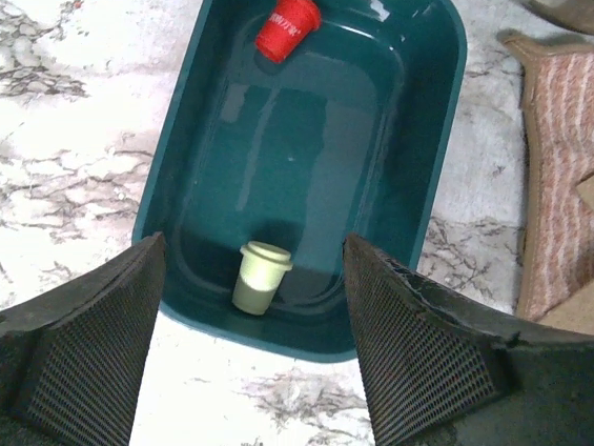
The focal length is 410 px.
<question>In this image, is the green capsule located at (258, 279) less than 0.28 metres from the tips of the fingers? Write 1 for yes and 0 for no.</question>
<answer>1</answer>
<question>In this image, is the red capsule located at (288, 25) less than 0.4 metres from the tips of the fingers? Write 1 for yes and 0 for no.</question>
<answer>1</answer>
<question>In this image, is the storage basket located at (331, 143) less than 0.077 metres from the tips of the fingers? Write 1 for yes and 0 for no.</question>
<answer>0</answer>
